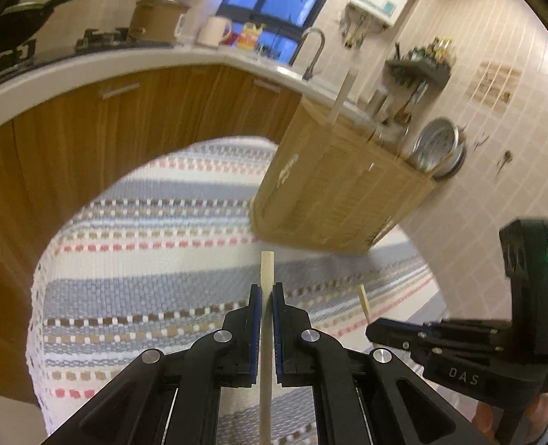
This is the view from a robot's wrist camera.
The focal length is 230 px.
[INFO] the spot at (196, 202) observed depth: 10 inches
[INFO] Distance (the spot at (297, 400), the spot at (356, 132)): 9 inches
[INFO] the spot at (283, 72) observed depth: 39 inches
